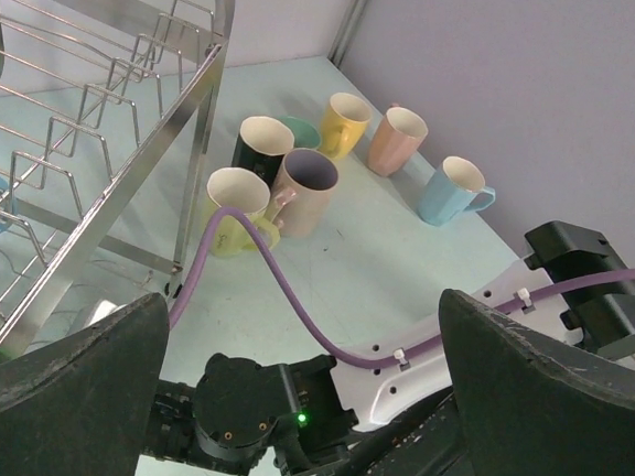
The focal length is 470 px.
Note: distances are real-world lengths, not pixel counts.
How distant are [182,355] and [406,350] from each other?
32.3 centimetres

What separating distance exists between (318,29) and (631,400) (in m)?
1.094

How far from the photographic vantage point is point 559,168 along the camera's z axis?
85.2 cm

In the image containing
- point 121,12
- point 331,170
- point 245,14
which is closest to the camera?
point 121,12

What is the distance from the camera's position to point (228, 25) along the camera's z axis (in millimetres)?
353

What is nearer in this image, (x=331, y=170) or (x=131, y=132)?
(x=331, y=170)

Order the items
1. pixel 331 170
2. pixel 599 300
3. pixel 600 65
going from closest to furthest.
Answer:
pixel 599 300 < pixel 331 170 < pixel 600 65

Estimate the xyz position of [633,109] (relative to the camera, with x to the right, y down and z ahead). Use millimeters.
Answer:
(490, -199, 744)

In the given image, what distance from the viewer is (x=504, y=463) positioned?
0.333ft

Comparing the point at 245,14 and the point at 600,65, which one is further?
the point at 245,14

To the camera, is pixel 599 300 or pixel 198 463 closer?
pixel 599 300

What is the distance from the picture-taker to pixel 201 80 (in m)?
0.316

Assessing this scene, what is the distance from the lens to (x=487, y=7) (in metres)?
0.857

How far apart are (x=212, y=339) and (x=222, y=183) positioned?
0.203m

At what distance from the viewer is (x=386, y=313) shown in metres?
0.717

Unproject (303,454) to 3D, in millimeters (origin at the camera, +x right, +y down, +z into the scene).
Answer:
(-11, 166, 358)

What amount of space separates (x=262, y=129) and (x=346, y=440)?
0.488 metres

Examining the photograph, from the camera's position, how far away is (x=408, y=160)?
3.179 ft

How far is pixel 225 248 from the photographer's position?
25.66 inches

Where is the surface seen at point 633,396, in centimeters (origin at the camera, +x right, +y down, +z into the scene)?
(4.6, 2.3, 6.9)

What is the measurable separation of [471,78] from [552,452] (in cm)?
94.3

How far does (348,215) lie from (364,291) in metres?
0.151

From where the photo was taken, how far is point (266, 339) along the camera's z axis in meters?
0.621
